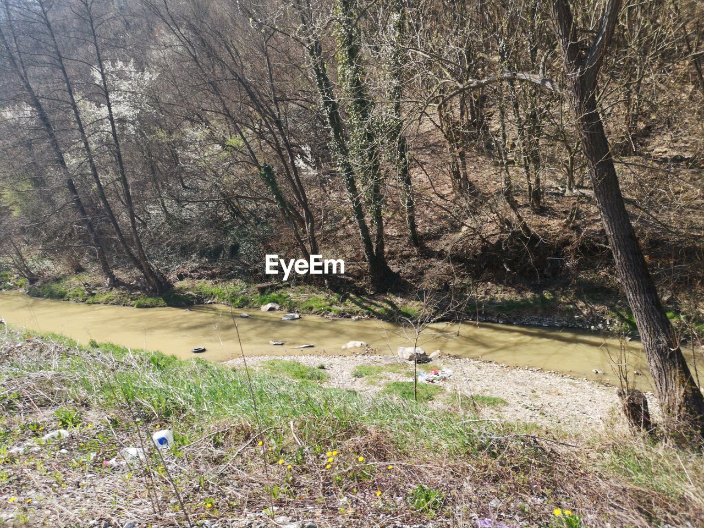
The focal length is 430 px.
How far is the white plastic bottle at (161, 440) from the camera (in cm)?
415.2
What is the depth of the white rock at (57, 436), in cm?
440.2
